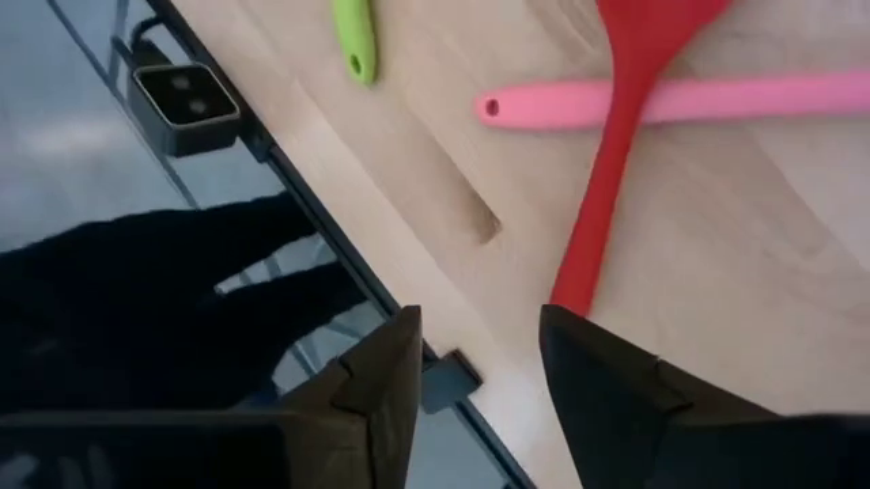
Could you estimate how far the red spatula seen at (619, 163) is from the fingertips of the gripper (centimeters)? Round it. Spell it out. Eight centimetres
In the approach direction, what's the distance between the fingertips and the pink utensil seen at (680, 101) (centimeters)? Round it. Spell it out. Five centimetres
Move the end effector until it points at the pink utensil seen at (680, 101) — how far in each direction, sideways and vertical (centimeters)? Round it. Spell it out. Right seven centimetres, then up five centimetres
